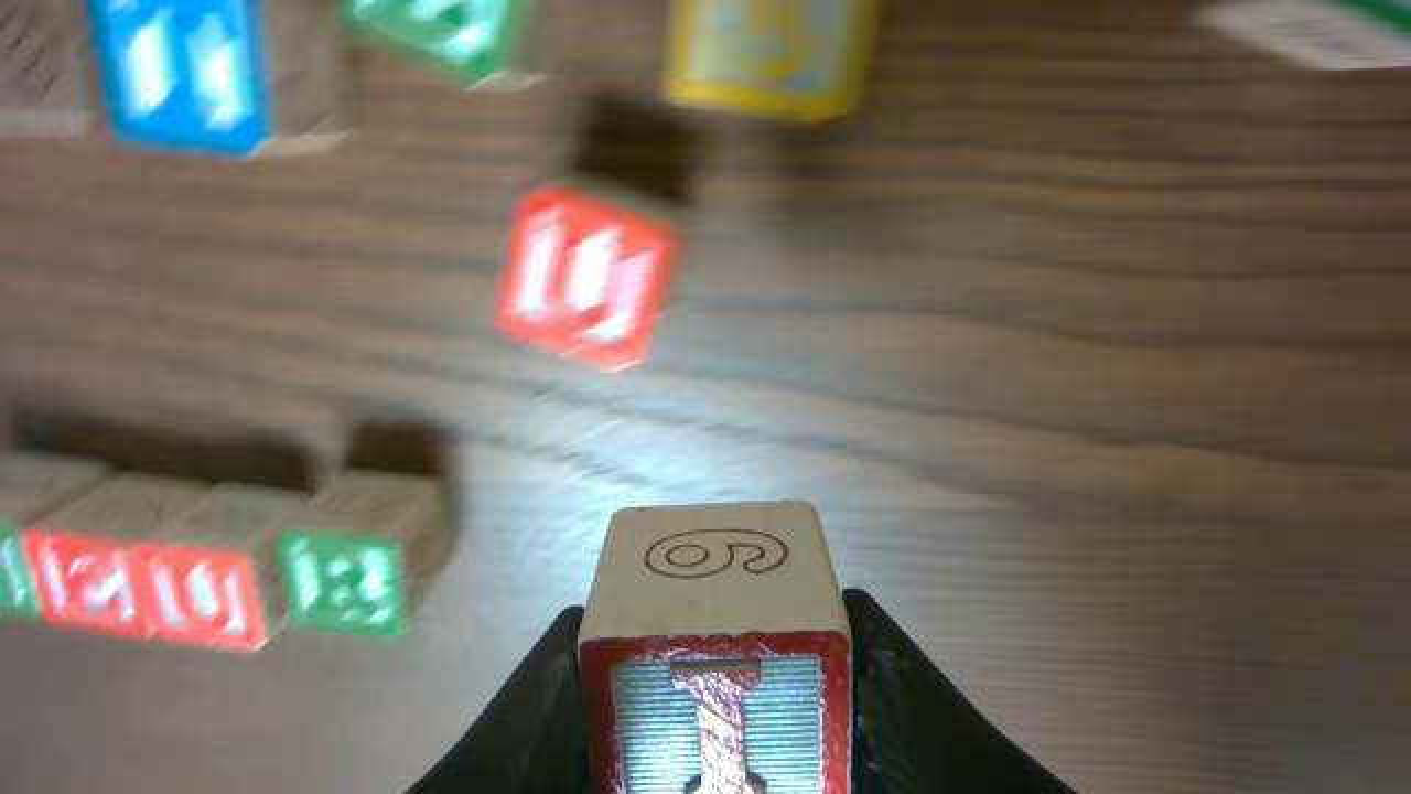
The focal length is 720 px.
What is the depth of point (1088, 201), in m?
0.157
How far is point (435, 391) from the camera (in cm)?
18.9
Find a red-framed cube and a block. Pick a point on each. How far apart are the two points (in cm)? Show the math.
Red-framed cube: pixel (596, 234), depth ~ 13.9 cm
Block: pixel (713, 636), depth ~ 8.0 cm
Gap across the image ~ 6.2 cm
Depth gap = 13.9 - 8.0 = 5.9 cm
Straight-line distance = sqrt(gap across the image**2 + depth gap**2) = sqrt(6.2**2 + 5.9**2) = 8.6 cm
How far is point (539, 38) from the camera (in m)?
0.146
